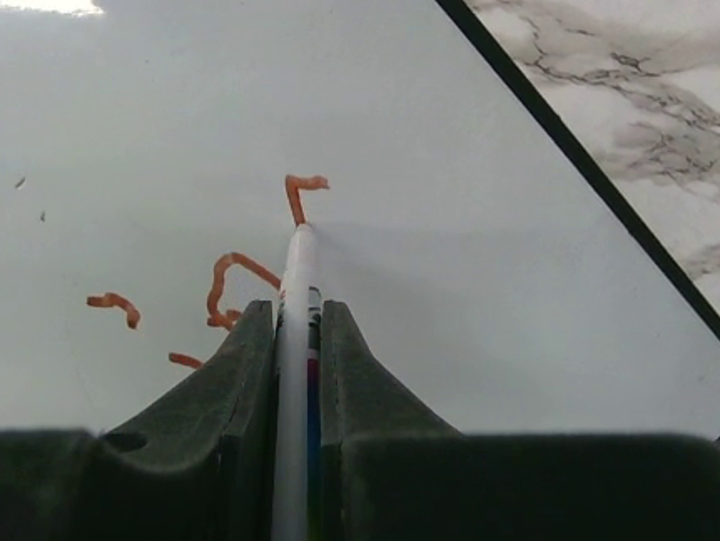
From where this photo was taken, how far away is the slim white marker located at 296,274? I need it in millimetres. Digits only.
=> 160
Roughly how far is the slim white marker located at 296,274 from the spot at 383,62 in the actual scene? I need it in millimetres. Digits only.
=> 65
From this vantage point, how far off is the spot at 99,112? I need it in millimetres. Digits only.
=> 162
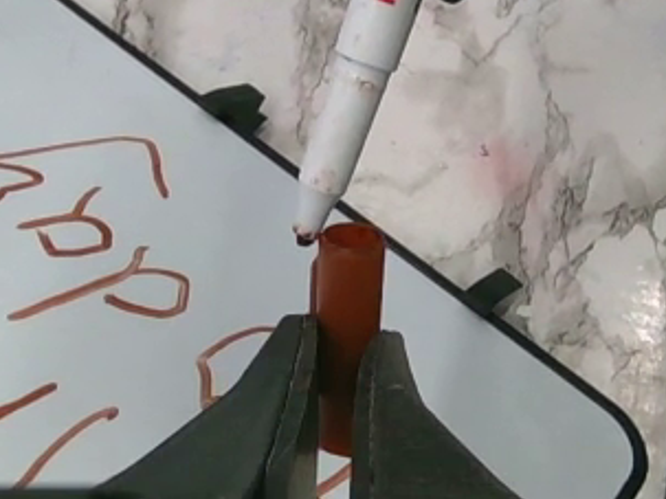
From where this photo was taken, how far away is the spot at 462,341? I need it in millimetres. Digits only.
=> 336
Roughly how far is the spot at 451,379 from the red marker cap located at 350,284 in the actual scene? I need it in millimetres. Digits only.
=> 192
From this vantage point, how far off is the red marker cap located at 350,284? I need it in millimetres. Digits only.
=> 139
